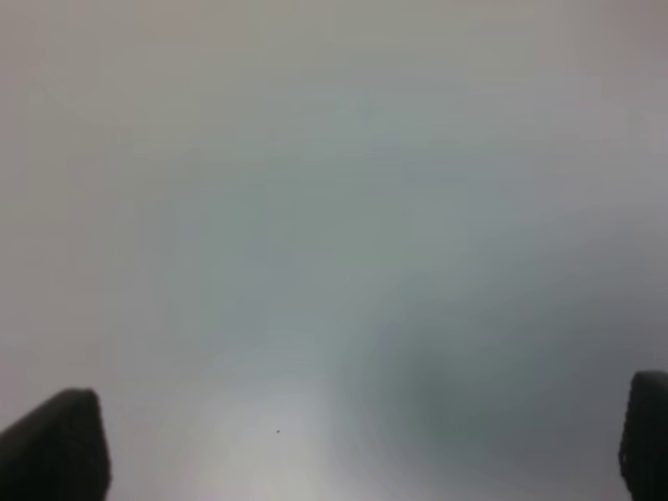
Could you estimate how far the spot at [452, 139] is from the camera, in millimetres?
332 mm
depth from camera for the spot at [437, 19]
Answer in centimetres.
34.6 cm
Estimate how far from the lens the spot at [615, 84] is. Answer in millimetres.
329 mm
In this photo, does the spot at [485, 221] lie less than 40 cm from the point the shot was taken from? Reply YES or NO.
YES
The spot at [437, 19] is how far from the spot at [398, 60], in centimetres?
3.1 cm
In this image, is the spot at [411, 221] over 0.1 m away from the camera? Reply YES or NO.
YES
